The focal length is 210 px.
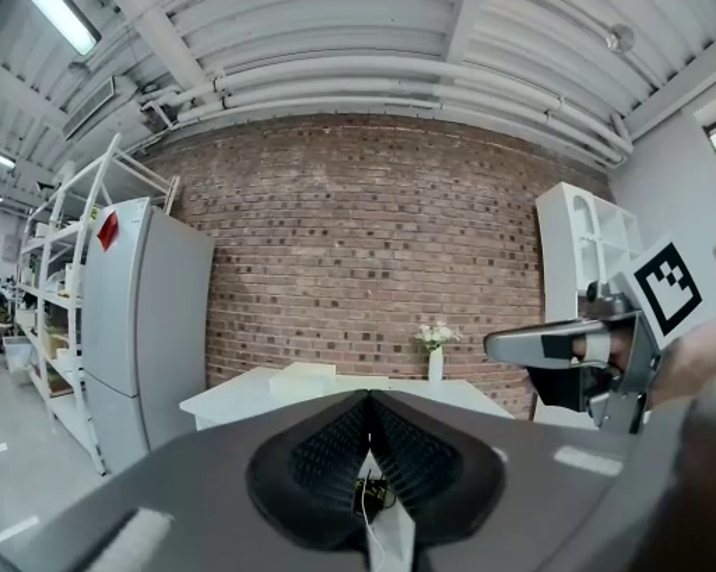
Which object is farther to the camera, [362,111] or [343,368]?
[362,111]

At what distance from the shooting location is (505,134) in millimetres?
1311

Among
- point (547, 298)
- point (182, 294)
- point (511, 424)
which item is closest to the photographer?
point (511, 424)

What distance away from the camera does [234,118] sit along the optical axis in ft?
4.520

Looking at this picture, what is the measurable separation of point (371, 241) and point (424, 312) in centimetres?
52.2

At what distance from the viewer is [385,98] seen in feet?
3.928

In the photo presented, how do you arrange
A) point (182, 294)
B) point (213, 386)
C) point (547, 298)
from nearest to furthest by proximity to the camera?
point (182, 294) < point (547, 298) < point (213, 386)

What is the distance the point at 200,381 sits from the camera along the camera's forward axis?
106.7 centimetres

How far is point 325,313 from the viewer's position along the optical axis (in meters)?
1.191

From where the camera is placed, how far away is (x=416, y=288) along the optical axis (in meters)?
1.185

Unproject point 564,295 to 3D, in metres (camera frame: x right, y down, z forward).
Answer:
(1.210, 0.051, 0.921)

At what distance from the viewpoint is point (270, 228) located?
4.154 ft

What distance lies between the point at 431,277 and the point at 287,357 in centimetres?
96.7

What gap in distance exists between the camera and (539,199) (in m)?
1.139

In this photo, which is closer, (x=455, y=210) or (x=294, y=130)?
(x=455, y=210)

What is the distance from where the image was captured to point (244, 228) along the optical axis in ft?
4.188

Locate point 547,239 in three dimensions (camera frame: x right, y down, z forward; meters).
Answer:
(1.246, -0.316, 1.077)

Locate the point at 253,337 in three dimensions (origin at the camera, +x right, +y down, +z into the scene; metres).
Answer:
(-0.633, 0.310, 1.194)

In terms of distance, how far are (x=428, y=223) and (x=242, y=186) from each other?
1284mm

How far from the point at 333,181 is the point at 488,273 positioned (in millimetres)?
1152

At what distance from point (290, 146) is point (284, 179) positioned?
297 millimetres

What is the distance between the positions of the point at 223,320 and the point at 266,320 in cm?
31.1

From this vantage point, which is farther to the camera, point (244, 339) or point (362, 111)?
point (362, 111)
